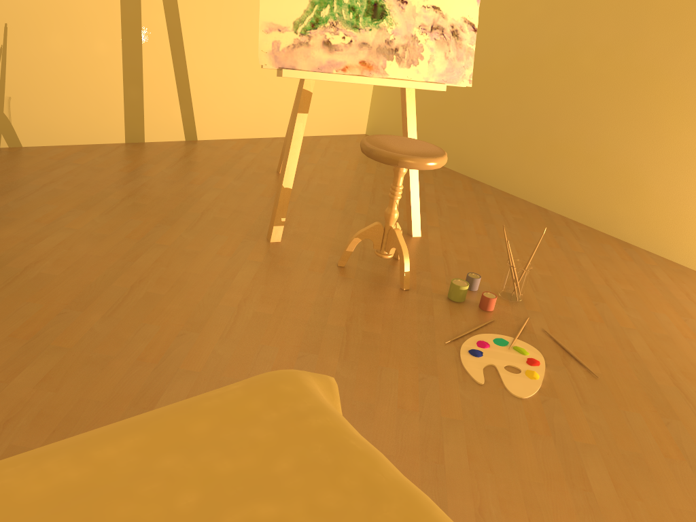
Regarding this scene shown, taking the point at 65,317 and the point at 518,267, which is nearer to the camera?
the point at 65,317

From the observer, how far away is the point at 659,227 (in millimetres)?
3300

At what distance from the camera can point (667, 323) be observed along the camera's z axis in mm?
2552

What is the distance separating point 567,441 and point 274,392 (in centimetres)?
106

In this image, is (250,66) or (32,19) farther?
(250,66)

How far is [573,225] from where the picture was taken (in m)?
3.57

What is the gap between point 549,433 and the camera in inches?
69.1

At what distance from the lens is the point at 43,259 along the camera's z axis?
2.24 metres

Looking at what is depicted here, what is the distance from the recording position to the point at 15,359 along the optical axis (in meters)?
1.69

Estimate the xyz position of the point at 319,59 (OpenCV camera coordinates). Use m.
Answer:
(-0.12, -0.84, 2.51)

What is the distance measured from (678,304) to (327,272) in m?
1.62

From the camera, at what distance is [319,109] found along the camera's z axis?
457 cm

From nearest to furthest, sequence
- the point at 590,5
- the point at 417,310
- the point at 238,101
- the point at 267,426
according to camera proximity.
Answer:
the point at 267,426
the point at 417,310
the point at 590,5
the point at 238,101

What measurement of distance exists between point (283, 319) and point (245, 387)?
41.6 inches

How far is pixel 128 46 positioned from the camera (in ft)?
11.5

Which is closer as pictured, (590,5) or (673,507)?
(673,507)

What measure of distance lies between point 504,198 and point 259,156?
1602mm

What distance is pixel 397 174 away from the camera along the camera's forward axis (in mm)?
2403

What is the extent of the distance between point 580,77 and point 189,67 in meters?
2.37

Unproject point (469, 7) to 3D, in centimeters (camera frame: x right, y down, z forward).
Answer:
(56, -116, 276)

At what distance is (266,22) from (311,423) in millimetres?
1860

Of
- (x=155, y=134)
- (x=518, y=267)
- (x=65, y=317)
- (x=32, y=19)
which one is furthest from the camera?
(x=155, y=134)

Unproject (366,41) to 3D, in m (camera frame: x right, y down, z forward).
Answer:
(0.08, -0.94, 2.58)
